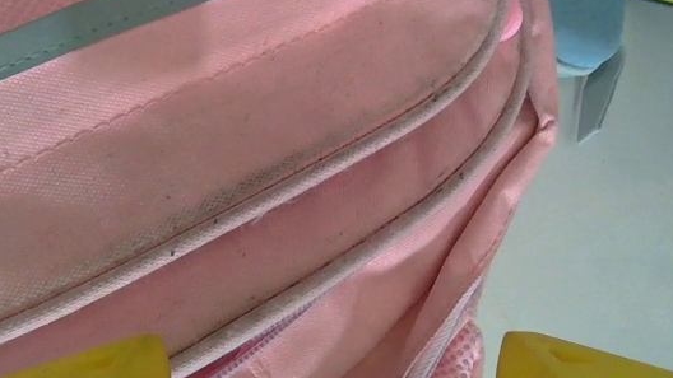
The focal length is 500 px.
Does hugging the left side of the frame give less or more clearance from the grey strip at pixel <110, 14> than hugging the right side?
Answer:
less
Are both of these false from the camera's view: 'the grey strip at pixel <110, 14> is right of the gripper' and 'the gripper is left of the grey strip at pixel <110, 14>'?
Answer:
yes
